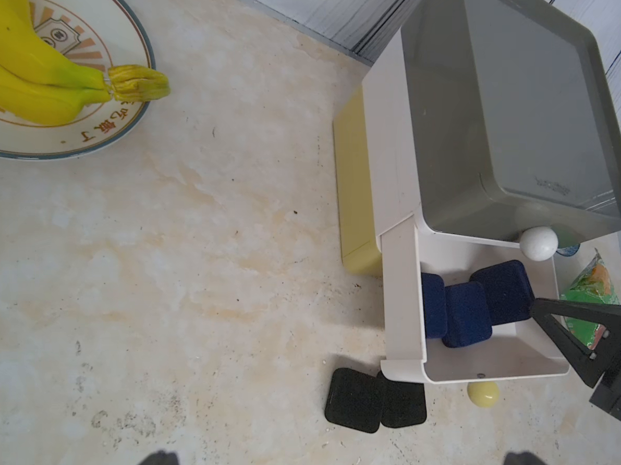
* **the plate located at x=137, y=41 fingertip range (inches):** 15.6
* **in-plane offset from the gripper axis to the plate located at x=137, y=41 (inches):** left: 7.3, then up: 4.5
